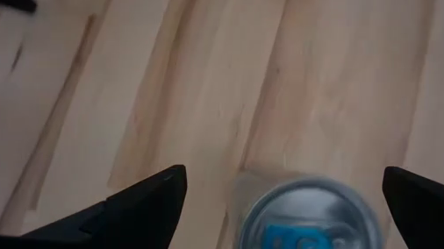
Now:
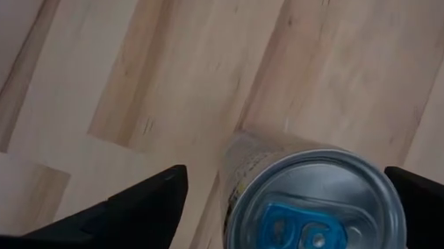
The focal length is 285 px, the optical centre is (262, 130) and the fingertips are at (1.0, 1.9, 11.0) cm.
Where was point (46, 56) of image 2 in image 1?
[71, 120]
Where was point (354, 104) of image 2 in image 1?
[344, 137]
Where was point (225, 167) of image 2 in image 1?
[233, 203]
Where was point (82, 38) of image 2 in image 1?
[101, 101]
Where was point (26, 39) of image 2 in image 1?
[55, 105]
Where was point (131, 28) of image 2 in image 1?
[141, 89]
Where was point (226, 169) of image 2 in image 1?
[233, 205]
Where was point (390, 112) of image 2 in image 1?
[378, 141]
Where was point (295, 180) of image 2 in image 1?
[286, 204]
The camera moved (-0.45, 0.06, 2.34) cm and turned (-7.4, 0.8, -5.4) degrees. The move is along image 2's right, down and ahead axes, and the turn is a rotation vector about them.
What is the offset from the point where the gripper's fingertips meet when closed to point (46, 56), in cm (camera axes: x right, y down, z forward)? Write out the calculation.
In image 1: (71, 120)
Lens distortion: small
Corrected for the turn = (71, 120) rotated by (7.4, -0.8, 5.4) degrees = (65, 64)
Shift in x = 65 − 46 = 19 px
Pixels from centre = 65 − 262 = -197 px
Depth = (focal length × move right − pixels from centre × move ahead) ÷ shift = (285 × (-0.45) − (-197) × 2.34) ÷ 19 = (-128.25 − (-460.98)) ÷ 19 = 332.73 ÷ 19 = 17.5 cm
Right of the camera = (x − centre x) × depth ÷ focal length = (46 − 262) × 17.5 ÷ 285 = -13.3 cm
Down from the camera = (y − centre y) × depth ÷ focal length = (56 − 130) × 17.5 ÷ 285 = -4.5 cm
Offset = (right, down, depth) − fingertips = (-13.3, -4.5, 17.5) − (1.0, 1.9, 11.0) = (-14.3, -6.4, 6.5) cm
Between the fingers? no
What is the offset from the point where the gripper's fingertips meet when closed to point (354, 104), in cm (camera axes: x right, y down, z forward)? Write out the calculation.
In image 1: (344, 137)
Lens distortion: small, but the shift is too small to rely on once the turn is undone
Depth by eye ≈ 22.2 cm
Right of the camera = (x − centre x) × depth ÷ focal length = (354 − 262) × 22.2 ÷ 285 = 7.2 cm
Down from the camera = (y − centre y) × depth ÷ focal length = (104 − 130) × 22.2 ÷ 285 = -2.0 cm
Offset = (right, down, depth) − fingertips = (7.2, -2.0, 22.2) − (1.0, 1.9, 11.0) = (6.2, -3.9, 11.2) cm
Between the fingers? no
